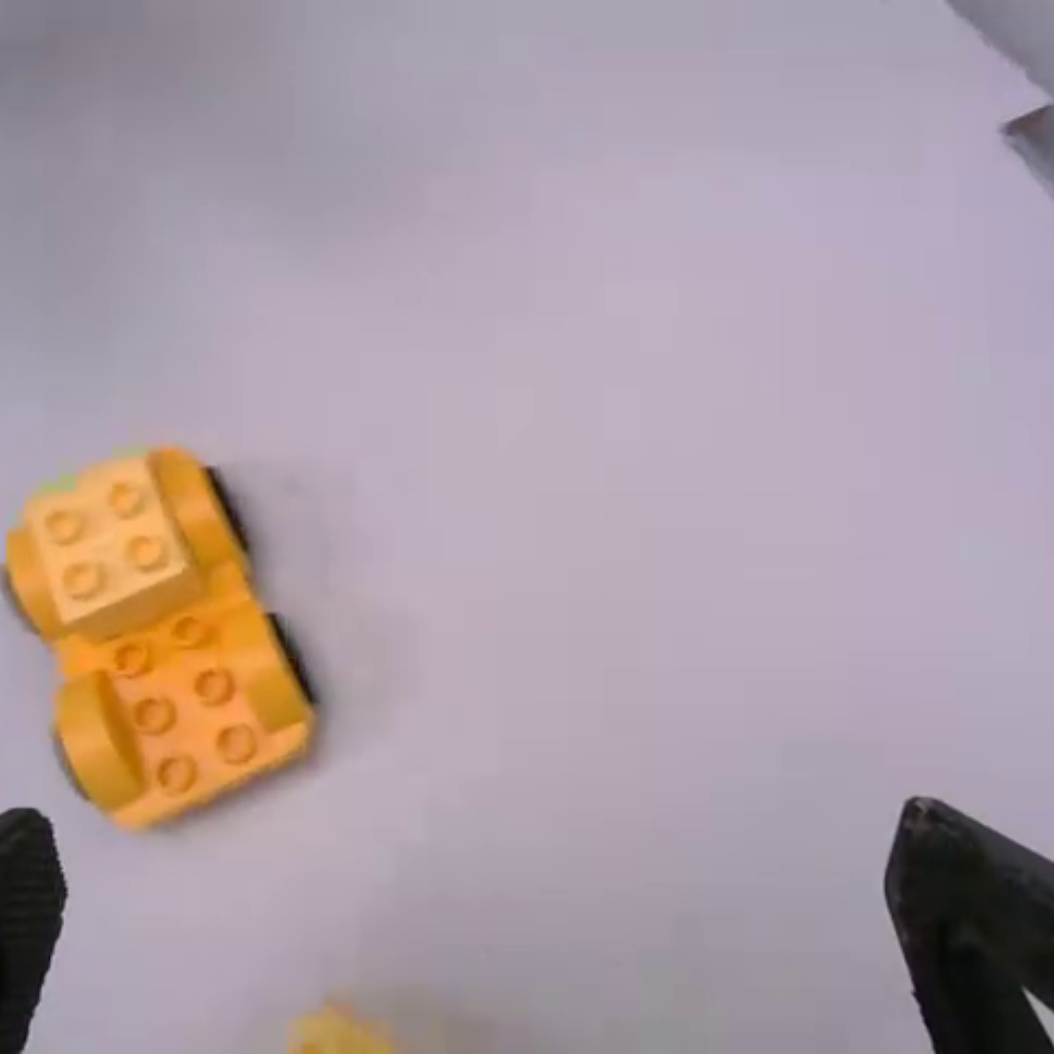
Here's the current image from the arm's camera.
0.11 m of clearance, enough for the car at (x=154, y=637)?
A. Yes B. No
A. Yes
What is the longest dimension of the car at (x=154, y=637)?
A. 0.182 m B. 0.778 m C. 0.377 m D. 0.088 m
D. 0.088 m
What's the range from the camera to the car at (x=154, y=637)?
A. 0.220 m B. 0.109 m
A. 0.220 m
